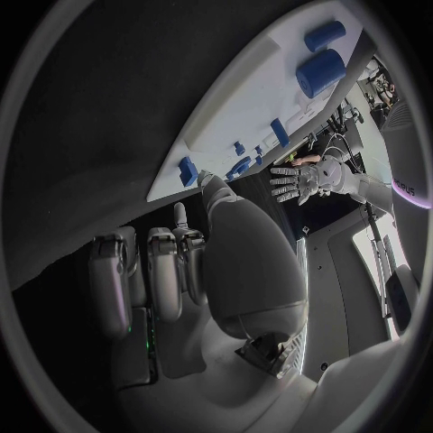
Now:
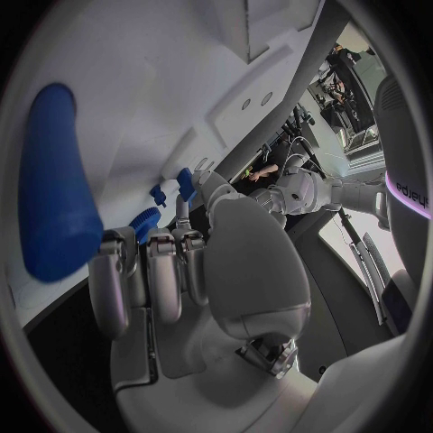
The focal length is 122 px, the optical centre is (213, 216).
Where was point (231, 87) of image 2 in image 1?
[296, 112]
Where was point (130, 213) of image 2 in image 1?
[245, 153]
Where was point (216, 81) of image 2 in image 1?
[292, 112]
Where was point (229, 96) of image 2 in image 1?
[295, 115]
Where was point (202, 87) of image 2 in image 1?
[288, 114]
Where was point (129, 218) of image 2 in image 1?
[242, 156]
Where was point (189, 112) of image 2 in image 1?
[282, 120]
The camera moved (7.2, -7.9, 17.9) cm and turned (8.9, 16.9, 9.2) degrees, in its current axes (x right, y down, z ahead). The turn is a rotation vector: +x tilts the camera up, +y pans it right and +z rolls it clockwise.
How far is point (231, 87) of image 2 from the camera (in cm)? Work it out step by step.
In image 1: (296, 112)
Lens distortion: too large to triangulate
Estimated depth ≈ 8.6 cm
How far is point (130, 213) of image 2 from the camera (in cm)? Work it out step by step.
In image 1: (245, 153)
Lens distortion: too large to triangulate
Estimated depth ≈ 12.2 cm
